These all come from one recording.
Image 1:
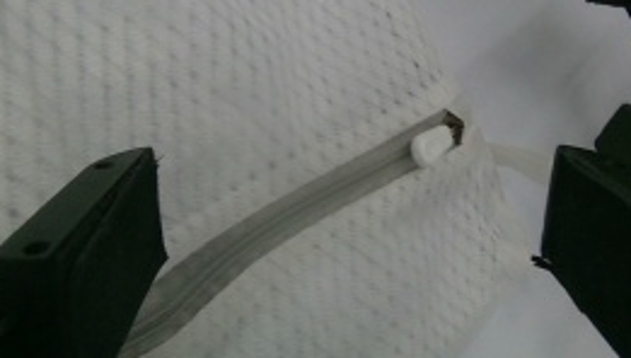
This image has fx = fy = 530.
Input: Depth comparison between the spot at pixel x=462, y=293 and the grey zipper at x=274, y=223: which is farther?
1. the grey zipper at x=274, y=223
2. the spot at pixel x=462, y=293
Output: 2
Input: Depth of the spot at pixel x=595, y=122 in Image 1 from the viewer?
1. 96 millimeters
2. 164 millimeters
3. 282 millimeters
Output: 3
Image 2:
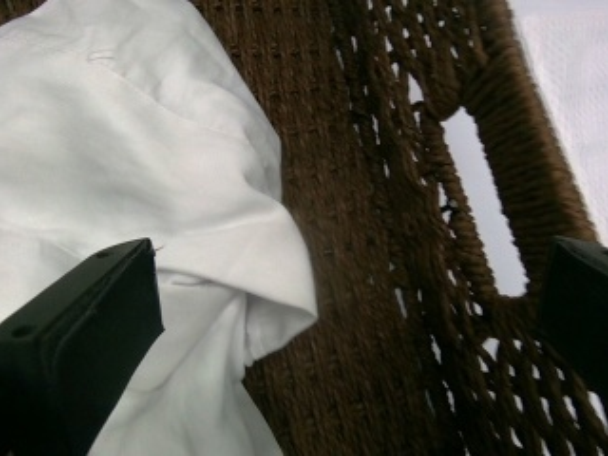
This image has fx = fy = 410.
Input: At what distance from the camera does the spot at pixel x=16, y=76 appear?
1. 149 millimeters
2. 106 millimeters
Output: 1
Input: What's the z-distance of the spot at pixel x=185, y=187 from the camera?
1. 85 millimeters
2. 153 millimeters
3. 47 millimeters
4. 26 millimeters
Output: 2
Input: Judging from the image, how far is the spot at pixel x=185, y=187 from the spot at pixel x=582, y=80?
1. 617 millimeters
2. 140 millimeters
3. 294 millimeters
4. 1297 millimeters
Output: 3
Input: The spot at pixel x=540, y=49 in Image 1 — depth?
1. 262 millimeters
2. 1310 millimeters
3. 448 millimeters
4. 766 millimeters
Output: 1
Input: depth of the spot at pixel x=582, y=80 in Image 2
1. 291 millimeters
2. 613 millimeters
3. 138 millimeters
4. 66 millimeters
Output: 1
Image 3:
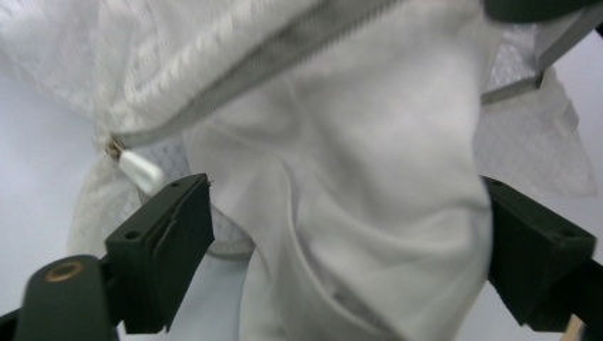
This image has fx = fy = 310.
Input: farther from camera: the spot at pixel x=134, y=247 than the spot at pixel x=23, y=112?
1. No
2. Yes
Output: 1
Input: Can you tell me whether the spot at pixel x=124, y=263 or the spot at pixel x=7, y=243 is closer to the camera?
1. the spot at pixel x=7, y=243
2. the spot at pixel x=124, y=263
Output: 2
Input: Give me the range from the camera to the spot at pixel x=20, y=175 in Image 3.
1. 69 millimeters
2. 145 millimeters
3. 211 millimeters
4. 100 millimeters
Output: 2
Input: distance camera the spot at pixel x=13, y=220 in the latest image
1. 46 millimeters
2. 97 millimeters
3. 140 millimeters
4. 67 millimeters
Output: 3
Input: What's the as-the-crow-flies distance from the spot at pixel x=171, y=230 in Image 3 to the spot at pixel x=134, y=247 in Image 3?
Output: 10 millimeters
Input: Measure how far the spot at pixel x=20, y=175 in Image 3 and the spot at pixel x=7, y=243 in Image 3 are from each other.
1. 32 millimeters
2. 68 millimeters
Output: 1
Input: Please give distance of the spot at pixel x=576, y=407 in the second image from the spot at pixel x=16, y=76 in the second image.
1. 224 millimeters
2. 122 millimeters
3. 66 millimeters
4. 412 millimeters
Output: 1
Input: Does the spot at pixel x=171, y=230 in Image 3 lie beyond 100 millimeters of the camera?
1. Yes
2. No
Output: 2
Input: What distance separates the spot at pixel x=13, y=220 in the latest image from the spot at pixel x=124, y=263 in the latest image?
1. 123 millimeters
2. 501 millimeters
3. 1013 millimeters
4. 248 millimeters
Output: 1
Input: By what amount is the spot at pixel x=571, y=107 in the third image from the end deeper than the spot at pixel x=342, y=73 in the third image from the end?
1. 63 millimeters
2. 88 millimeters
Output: 2
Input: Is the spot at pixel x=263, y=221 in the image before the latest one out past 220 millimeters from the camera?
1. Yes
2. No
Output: 2
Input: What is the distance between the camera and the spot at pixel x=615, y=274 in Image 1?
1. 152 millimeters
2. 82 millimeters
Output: 2
